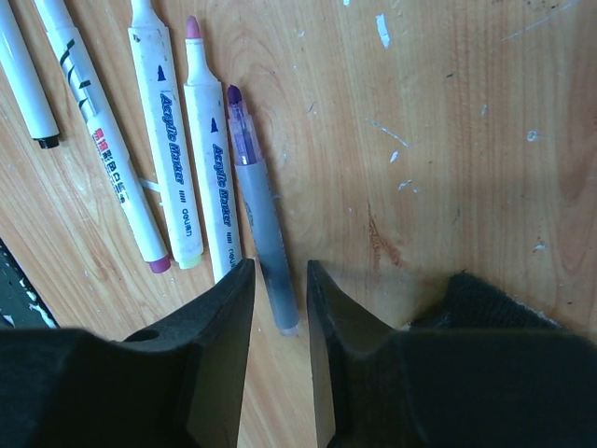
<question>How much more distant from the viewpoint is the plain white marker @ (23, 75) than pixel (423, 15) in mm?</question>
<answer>35 mm</answer>
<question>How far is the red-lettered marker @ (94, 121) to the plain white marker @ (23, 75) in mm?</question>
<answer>33 mm</answer>
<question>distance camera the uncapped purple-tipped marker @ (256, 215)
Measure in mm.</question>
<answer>136 mm</answer>
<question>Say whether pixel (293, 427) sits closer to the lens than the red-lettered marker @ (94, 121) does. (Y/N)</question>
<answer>N</answer>
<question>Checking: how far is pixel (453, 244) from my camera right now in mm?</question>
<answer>130 mm</answer>
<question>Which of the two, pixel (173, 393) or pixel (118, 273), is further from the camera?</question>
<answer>pixel (118, 273)</answer>
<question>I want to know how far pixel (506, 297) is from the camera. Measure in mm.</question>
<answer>129 mm</answer>
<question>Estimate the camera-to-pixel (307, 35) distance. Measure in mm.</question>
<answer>110 mm</answer>
